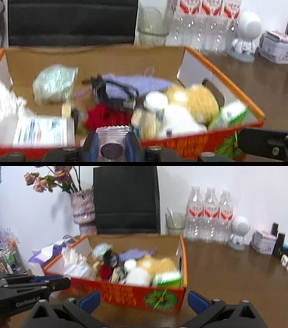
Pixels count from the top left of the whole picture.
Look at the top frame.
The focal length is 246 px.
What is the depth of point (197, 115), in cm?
30.5
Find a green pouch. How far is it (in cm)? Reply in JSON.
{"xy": [55, 84], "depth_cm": 33.9}
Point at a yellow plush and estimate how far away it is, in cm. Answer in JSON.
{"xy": [193, 99], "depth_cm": 31.5}
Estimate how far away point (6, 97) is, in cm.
27.7
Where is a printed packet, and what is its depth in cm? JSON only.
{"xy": [39, 134], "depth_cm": 24.5}
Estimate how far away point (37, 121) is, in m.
0.263
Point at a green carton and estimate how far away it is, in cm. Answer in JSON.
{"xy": [232, 115], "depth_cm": 26.0}
